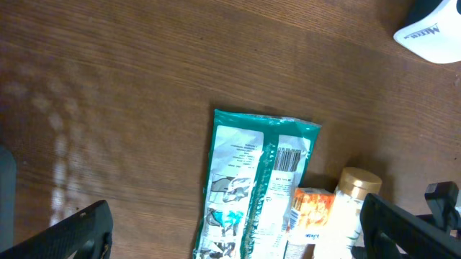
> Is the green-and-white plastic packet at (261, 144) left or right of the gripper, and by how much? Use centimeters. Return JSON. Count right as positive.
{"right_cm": 3.8}
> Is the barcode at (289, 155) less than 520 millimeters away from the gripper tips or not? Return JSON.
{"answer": true}
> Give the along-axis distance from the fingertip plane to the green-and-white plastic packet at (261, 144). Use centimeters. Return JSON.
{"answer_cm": 18.5}
